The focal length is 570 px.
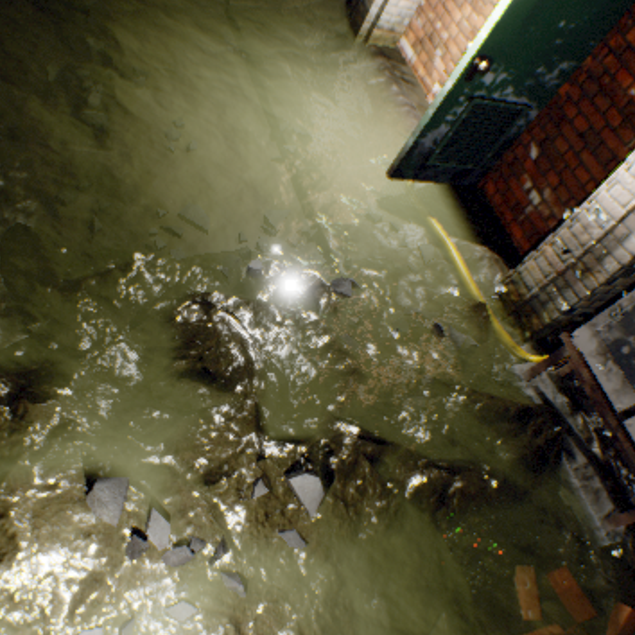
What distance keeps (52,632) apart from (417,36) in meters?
6.29

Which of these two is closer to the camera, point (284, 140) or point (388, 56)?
point (284, 140)

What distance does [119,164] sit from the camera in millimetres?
4614

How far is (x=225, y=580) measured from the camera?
269 centimetres

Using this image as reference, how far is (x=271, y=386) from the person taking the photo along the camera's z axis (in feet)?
11.7

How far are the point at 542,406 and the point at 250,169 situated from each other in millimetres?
3101

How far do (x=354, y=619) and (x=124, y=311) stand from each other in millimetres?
2218

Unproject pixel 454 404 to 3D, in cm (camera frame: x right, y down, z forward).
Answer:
(92, 62, 412)

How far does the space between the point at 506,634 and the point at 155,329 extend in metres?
2.84

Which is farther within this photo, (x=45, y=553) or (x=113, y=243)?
(x=113, y=243)

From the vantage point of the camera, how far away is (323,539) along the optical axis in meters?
3.07

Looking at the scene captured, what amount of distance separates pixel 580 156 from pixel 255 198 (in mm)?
2550

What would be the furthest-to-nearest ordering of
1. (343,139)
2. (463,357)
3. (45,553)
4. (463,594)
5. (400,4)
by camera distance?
(400,4) → (343,139) → (463,357) → (463,594) → (45,553)

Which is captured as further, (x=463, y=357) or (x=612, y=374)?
(x=463, y=357)

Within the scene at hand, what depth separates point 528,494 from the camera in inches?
152

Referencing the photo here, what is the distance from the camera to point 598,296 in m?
4.38

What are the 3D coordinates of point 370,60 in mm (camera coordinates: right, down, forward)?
(496, -2653, 6362)

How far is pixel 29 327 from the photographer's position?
323 cm

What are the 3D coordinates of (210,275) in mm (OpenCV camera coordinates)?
(-765, -285, 3990)

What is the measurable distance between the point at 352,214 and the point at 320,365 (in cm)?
189

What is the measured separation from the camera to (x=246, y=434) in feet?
10.1

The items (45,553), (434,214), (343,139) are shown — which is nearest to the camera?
(45,553)

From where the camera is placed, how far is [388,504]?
3347 millimetres
